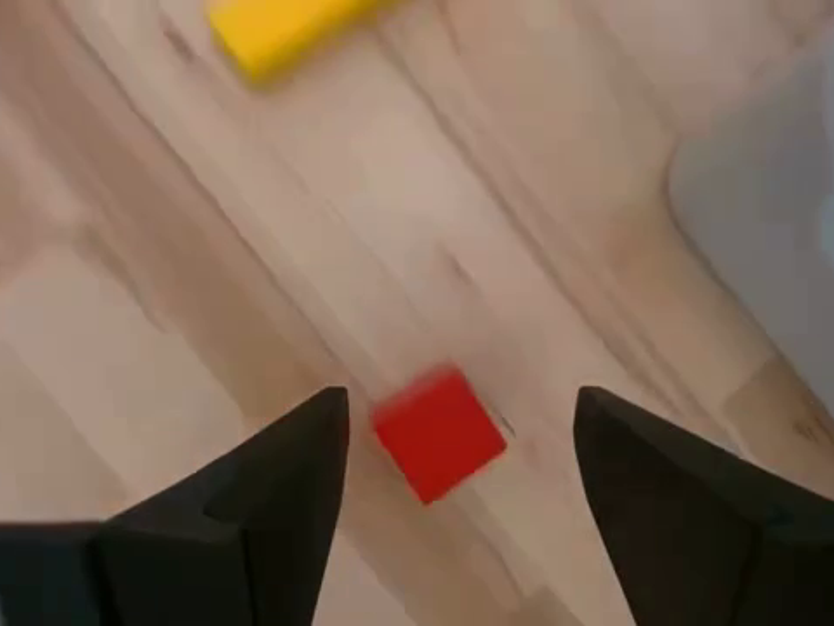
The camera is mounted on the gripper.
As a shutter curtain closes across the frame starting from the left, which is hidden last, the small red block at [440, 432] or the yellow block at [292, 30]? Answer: The small red block.
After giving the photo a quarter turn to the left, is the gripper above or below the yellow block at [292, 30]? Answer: Above.
